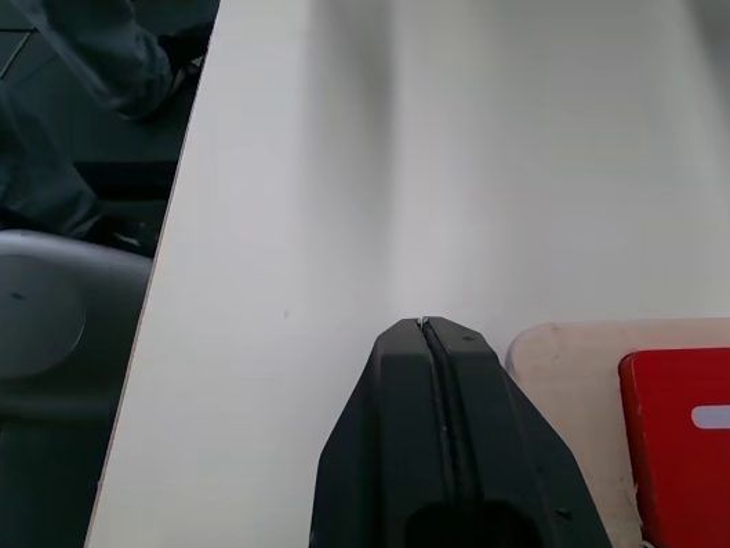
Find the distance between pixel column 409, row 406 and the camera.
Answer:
6.7 centimetres
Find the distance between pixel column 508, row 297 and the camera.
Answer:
11.3 centimetres
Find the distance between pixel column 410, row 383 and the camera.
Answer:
7.1 centimetres
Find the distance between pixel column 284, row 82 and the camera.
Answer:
14.3 centimetres
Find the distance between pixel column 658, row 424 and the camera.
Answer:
8.6 centimetres
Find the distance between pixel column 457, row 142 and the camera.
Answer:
13.0 centimetres
